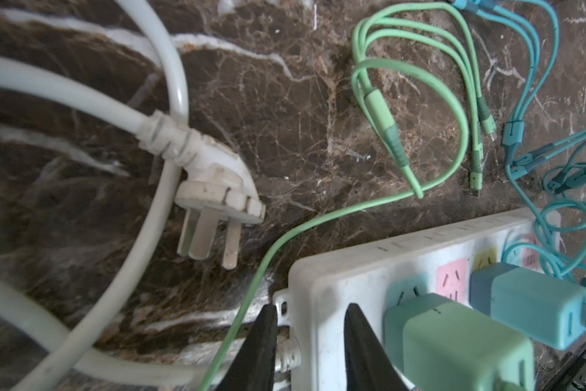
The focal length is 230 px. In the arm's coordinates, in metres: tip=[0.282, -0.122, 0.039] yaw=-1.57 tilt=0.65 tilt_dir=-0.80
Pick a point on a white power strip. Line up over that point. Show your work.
White power strip: pixel (357, 277)
Going straight down, the gripper lands at: (304, 309)
Error right in the image ≈ 0.026 m
Error up in the image ≈ 0.010 m
Image right, in the arm's axes = (cos(yaw), sin(yaw)) = (cos(-1.57), sin(-1.57)) = (0.001, -1.000)
Image up, in the arm's axes = (-sin(yaw), cos(yaw)) = (1.000, 0.001)
Move = error right × image right + error up × image up = 0.026 × (0.001, -1.000) + 0.010 × (1.000, 0.001) = (0.010, -0.026) m
Target = tip + move = (0.282, -0.122) + (0.010, -0.026) = (0.292, -0.148) m
Distance to move = √(0.010² + (-0.026)²) = 0.028 m
Already lined up (within 0.02 m)? 0.028 ≥ 0.02, so no
